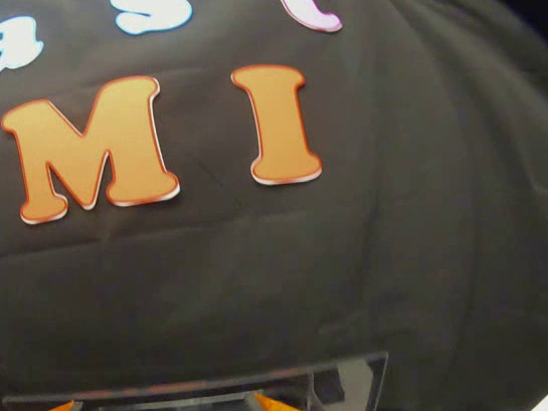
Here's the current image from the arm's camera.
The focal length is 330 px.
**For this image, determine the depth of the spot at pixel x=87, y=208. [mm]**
About 639 millimeters

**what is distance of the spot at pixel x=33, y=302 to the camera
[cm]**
About 61.8 centimeters

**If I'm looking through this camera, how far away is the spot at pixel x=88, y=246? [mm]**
About 645 millimeters

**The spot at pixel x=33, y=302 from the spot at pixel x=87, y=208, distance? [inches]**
About 12.8 inches

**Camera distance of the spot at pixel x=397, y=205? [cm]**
About 80.2 centimeters

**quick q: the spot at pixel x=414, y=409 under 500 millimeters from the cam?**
No

